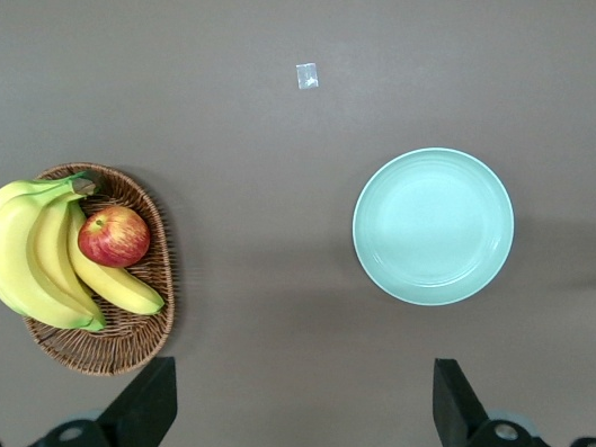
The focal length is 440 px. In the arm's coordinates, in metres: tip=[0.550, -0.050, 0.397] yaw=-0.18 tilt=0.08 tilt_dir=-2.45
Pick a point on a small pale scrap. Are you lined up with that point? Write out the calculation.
Small pale scrap: pixel (305, 74)
Spot straight below the gripper: (341, 205)
Error right in the picture ≈ -0.041 m
Error up in the picture ≈ 0.165 m
Picture right, in the arm's axes = (cos(yaw), sin(yaw)) = (cos(-0.18), sin(-0.18)) = (0.984, -0.179)
Picture up, in the arm's axes = (-sin(yaw), cos(yaw)) = (0.179, 0.984)
Move = error right × picture right + error up × picture up = -0.041 × (0.984, -0.179) + 0.165 × (0.179, 0.984) = (-0.011, 0.170) m
New position = tip + move = (0.550, -0.050) + (-0.011, 0.170) = (0.539, 0.120) m
Length of the move = √((-0.011)² + 0.170²) = 0.170 m
Lined up (within 0.02 m)? 0.170 ≥ 0.02, so no
